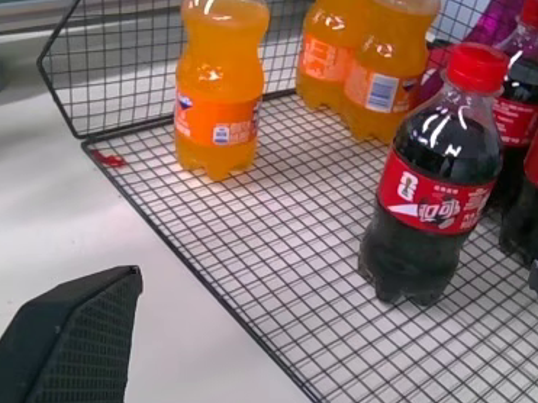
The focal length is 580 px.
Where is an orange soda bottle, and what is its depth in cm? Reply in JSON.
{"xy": [383, 79], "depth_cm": 45.5}
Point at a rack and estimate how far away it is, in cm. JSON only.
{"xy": [444, 393], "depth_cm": 31.5}
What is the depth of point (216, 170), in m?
0.419
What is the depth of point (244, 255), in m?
0.372
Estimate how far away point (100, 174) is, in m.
0.412
